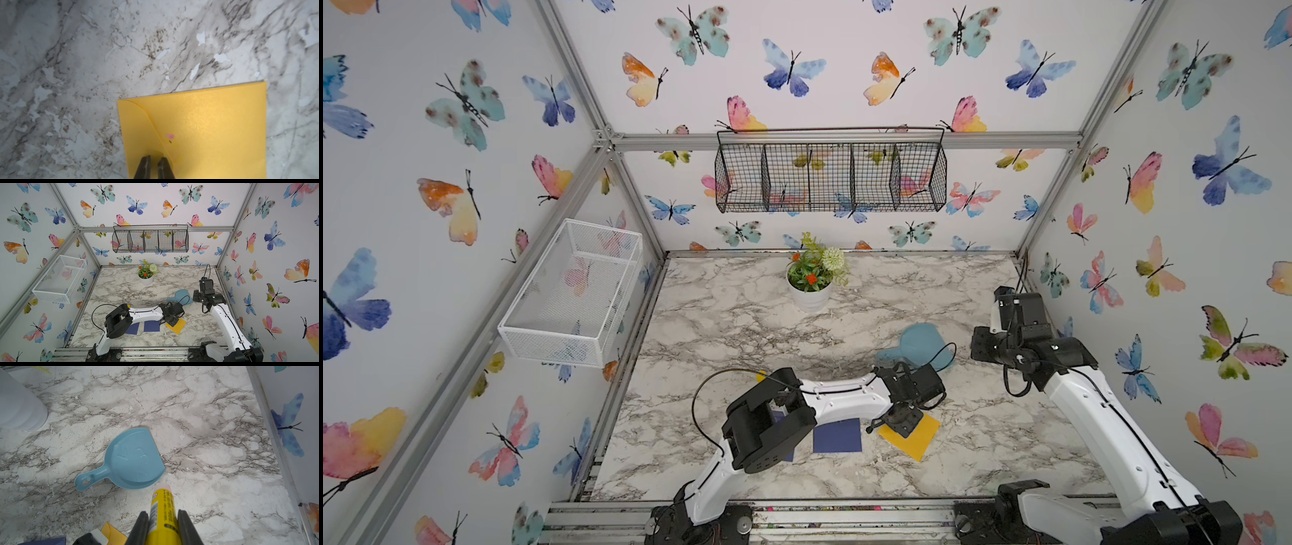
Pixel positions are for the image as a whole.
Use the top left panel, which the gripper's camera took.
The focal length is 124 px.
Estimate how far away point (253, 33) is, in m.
0.09
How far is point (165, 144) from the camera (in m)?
0.09
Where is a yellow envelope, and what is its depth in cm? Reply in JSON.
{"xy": [213, 132], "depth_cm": 9.1}
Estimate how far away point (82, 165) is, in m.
0.10
